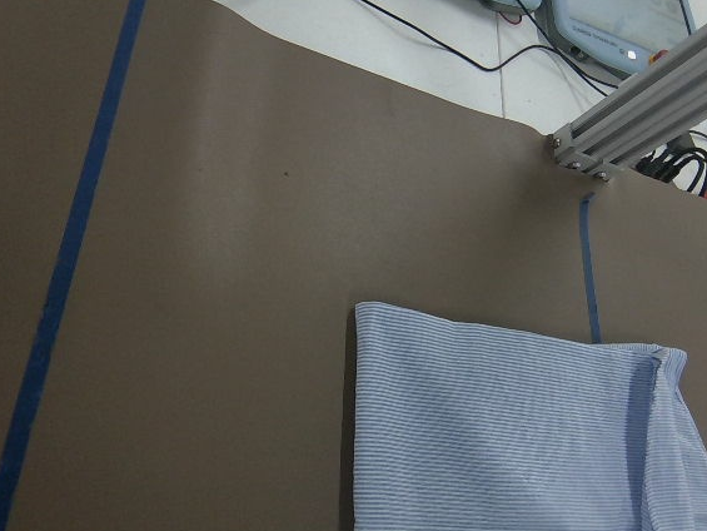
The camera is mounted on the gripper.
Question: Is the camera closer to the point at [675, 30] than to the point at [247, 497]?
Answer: no

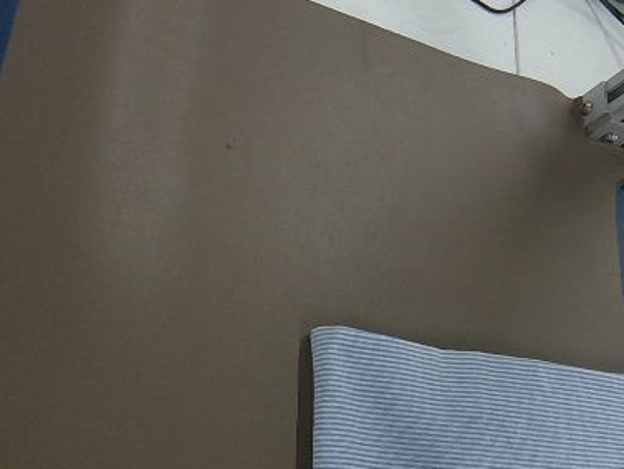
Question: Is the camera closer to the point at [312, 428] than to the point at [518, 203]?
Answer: yes

